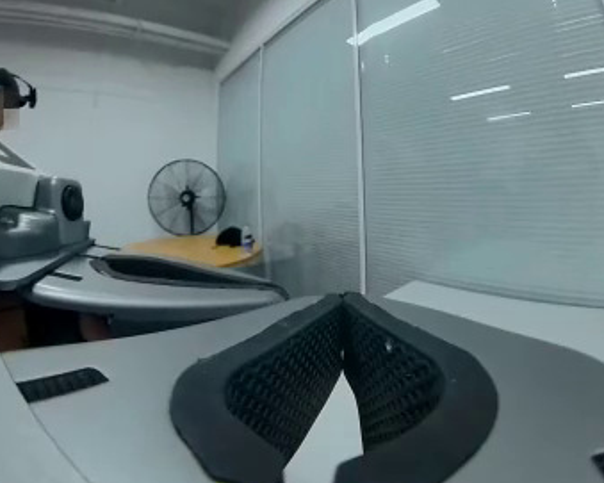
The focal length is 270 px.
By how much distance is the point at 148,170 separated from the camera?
2691mm

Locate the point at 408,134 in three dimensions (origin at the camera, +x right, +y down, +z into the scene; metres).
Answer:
(0.443, -0.431, 0.992)

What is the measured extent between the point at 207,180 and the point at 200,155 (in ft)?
1.057

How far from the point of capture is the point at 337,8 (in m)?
1.165

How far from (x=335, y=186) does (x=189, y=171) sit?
6.582ft

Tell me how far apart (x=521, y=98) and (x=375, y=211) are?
2.515 feet

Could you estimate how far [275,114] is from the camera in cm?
181.9

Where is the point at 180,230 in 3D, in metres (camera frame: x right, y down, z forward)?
(-1.268, -0.074, 2.783)

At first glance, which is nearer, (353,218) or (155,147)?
(353,218)

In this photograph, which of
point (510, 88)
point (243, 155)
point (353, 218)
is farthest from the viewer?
point (243, 155)

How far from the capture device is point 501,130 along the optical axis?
69.8cm

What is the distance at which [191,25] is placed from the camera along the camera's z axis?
2.456 meters

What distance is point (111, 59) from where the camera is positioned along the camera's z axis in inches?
91.48

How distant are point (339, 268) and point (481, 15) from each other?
1.349 m

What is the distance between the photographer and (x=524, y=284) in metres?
0.741

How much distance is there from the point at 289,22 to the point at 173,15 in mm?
1937

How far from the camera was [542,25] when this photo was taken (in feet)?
1.545

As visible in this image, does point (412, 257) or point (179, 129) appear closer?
point (412, 257)

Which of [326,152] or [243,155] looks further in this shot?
[243,155]

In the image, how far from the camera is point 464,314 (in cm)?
75.5

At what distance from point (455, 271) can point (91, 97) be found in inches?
141.49

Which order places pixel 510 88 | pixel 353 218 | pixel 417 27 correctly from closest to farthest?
pixel 510 88, pixel 417 27, pixel 353 218

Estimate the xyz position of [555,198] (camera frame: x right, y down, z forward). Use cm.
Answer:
(77.0, -8.4, 61.4)
